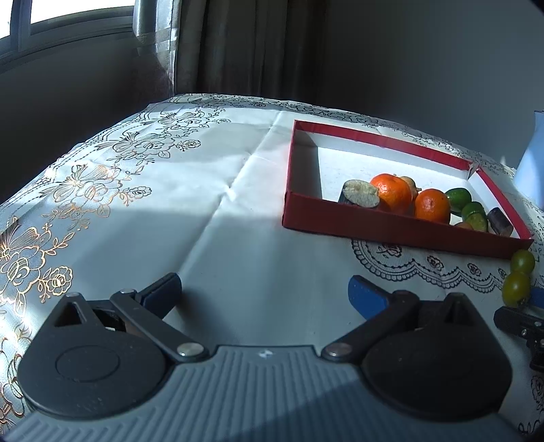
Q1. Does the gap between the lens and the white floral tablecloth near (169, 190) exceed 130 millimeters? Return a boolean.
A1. true

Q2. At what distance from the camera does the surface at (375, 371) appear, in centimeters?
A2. Close to 4.8 centimeters.

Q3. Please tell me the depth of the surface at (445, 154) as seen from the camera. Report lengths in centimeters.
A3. It's about 32.1 centimeters away.

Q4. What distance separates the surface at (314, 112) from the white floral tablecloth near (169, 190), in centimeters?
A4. Just about 39.7 centimeters.

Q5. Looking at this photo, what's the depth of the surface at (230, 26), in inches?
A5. Maybe 23.4 inches.

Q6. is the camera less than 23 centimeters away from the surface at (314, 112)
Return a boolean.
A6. false

